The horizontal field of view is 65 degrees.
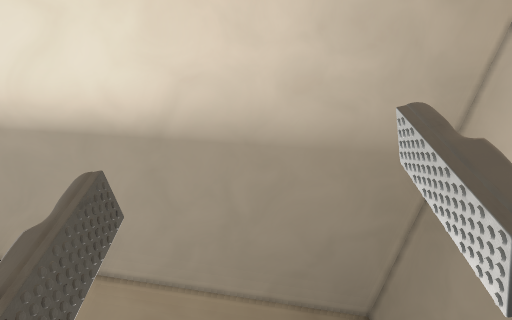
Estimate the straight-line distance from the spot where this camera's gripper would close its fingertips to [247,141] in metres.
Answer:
2.059

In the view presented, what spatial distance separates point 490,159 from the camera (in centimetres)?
9.6

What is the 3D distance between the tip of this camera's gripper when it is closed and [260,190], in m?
2.181

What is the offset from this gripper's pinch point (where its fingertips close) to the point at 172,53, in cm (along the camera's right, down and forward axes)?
(-40.5, -52.1, 183.0)

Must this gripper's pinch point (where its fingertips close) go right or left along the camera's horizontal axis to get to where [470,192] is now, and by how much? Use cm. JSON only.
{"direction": "right", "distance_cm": 4.9}

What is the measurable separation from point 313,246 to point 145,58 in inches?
57.93

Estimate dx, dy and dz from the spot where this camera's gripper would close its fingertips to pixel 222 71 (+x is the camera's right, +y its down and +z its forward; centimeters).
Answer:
(-16.7, -44.9, 190.2)

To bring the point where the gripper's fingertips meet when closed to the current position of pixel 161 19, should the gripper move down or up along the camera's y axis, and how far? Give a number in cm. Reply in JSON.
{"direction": "up", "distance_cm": 66.5}

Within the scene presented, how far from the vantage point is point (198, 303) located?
2376 mm

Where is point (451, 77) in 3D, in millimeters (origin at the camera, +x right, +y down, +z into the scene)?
(1101, -464, 2283)

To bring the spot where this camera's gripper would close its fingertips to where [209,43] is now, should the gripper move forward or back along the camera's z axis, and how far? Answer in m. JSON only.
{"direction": "forward", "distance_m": 1.844}

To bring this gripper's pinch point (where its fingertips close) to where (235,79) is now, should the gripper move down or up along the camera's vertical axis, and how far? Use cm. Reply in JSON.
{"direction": "up", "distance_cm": 41.4}

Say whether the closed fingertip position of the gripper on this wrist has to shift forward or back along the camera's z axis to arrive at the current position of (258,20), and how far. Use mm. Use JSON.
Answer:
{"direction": "forward", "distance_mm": 1846}

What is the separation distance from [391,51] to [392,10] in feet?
0.678

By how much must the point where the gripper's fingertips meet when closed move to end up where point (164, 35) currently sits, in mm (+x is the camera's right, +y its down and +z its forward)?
(-436, -598, 1795)

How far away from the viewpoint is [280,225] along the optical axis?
242.5 centimetres

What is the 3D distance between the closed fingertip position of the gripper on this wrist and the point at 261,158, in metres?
2.106

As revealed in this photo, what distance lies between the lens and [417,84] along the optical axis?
7.419 ft

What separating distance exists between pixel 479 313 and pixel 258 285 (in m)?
1.218

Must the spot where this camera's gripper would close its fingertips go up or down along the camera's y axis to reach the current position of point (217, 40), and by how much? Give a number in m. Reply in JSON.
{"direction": "up", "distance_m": 0.589}
